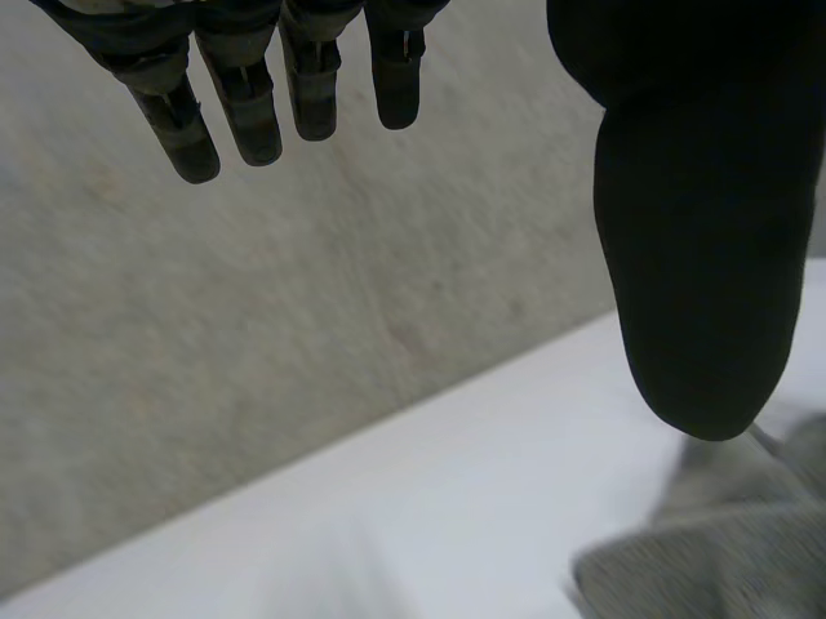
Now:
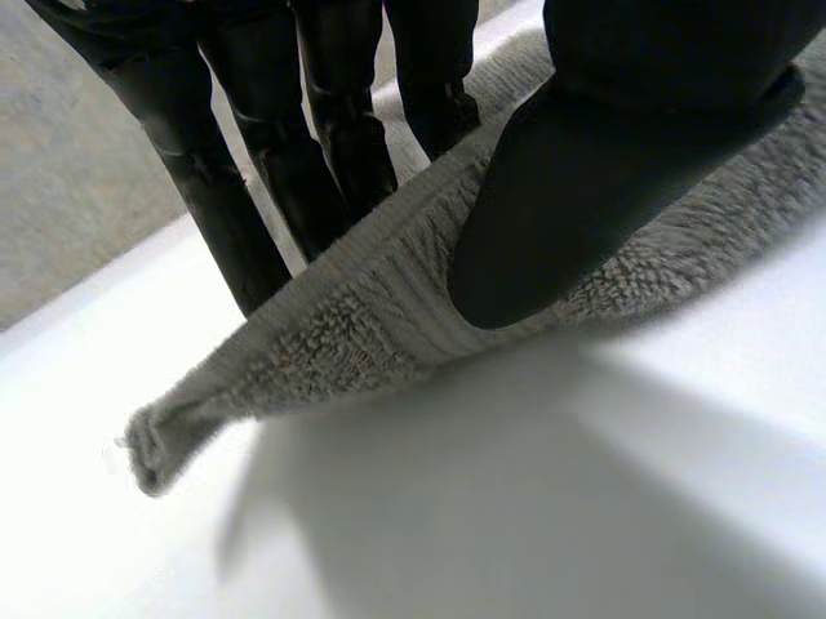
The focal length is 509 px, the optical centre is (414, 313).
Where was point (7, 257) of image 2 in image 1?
[90, 505]
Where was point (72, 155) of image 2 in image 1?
[175, 424]
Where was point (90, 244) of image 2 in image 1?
[164, 500]
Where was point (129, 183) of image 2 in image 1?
[214, 451]
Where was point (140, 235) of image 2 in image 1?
[208, 497]
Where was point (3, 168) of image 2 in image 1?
[117, 430]
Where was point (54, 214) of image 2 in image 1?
[143, 472]
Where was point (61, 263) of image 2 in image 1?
[133, 515]
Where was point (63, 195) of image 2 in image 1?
[156, 456]
